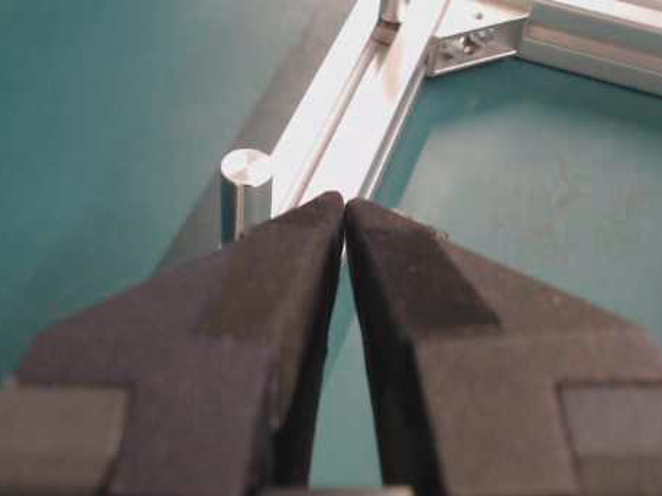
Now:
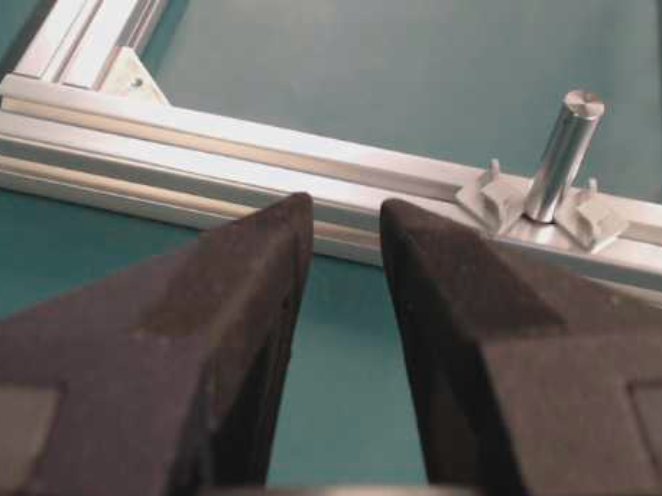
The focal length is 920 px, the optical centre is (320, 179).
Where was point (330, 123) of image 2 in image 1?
out of view
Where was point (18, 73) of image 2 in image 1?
out of view
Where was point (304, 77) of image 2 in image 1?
out of view
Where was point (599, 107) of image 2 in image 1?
out of view
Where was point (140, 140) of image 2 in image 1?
out of view
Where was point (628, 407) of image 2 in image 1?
on the gripper
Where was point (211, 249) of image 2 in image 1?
on the gripper
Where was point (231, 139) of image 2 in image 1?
out of view
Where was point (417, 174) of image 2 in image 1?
out of view
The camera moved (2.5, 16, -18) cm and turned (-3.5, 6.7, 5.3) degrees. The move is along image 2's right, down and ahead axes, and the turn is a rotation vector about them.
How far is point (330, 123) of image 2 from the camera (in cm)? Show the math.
In image 1: out of view, so can't triangulate
Depth by eye ≈ 36.9 cm
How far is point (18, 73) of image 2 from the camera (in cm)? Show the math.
In image 1: out of view, so can't triangulate
Depth by eye ≈ 33.4 cm
